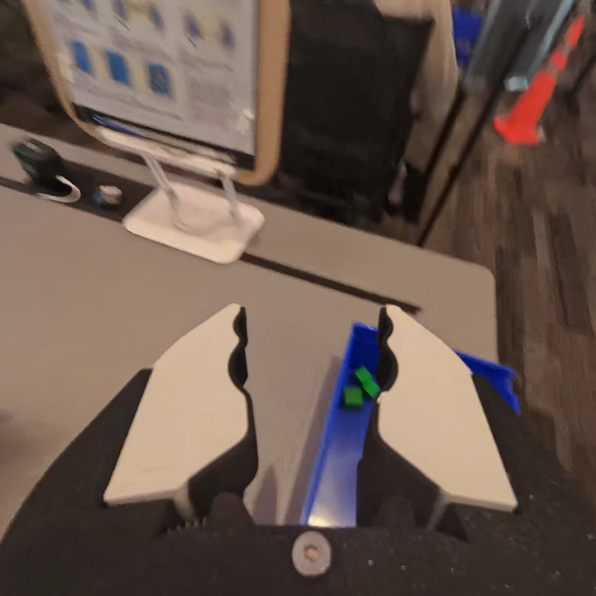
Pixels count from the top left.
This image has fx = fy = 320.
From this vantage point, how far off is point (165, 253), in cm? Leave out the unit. 60.7
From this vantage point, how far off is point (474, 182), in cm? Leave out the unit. 228.4
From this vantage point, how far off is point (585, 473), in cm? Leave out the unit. 108.9
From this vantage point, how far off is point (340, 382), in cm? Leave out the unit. 36.4
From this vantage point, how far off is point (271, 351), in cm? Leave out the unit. 49.4
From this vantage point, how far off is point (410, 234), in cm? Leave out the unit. 188.1
